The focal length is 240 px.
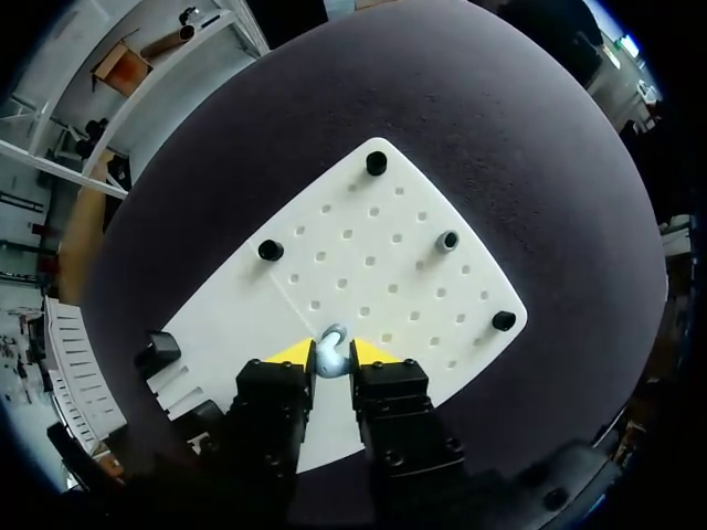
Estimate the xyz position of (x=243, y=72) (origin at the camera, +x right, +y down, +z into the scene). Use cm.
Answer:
(-10.6, -20.4, 17.9)

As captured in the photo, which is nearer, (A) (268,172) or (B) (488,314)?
(B) (488,314)

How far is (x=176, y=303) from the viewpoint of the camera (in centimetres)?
15.6

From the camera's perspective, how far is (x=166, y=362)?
0.427ft

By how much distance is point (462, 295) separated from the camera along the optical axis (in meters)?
0.122

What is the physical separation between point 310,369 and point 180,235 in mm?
155

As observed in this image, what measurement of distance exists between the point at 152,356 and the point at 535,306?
277 millimetres

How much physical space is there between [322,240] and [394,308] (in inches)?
2.27

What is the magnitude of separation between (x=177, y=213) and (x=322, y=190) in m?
0.133

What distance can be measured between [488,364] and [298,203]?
16.3 centimetres

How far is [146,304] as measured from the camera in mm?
163

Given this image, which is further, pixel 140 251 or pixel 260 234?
pixel 140 251

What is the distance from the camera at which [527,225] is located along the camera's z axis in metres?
0.125

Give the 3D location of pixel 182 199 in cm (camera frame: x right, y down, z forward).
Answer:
(-13.7, -5.1, 16.7)

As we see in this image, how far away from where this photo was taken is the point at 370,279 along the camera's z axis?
0.428 feet

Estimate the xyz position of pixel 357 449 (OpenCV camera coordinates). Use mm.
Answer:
(12, 131, 119)

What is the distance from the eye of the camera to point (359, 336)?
12.8 centimetres

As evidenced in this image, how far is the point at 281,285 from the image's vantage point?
13.8 cm

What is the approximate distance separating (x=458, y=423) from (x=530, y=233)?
5.62 inches

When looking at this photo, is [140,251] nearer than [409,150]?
No

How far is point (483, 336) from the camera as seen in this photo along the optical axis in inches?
4.60
